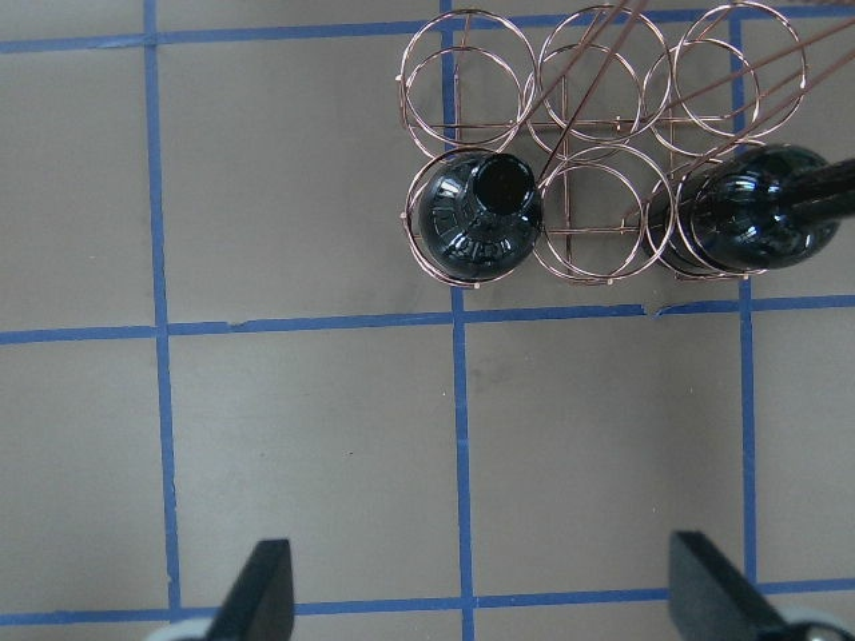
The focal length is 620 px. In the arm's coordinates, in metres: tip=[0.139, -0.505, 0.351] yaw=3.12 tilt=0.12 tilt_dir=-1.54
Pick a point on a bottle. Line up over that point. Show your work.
Bottle: at (478, 210)
Spot straight below the gripper: (450, 401)
Error right in the picture ≈ 0.009 m
Error up in the picture ≈ 0.108 m
Picture right, in the arm's axes = (cos(yaw), sin(yaw)) = (cos(3.12), sin(3.12)) = (-1.000, 0.022)
Picture up, in the arm's axes = (-sin(yaw), cos(yaw)) = (-0.022, -1.000)
Move = error right · picture right + error up · picture up = 0.009 · (-1.000, 0.022) + 0.108 · (-0.022, -1.000) = (-0.011, -0.108) m
New position = tip + move = (0.139, -0.505) + (-0.011, -0.108) = (0.128, -0.613) m
Distance to move = √((-0.011)² + (-0.108)²) = 0.109 m
Already lined up (within 0.02 m)? 0.109 ≥ 0.02, so no
